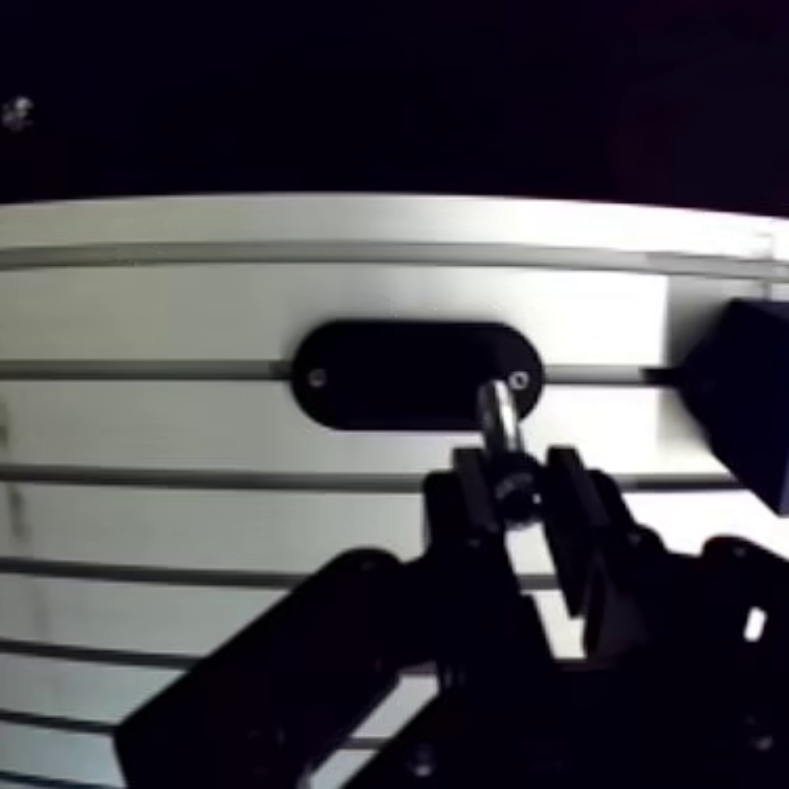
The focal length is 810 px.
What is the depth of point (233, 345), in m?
0.334
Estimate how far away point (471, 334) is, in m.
0.324
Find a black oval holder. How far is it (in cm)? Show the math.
Location: (385, 374)
Edge pixels: (290, 372), (544, 380)
Size in pixels = √((544 − 290)² + (380 − 372)²) = 254 px
True size ≈ 10.4 cm
Distance from the camera = focal length × true size ÷ size in pixels = 810 × 10.4 ÷ 254 = 33.2 cm
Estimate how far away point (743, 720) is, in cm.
8.1
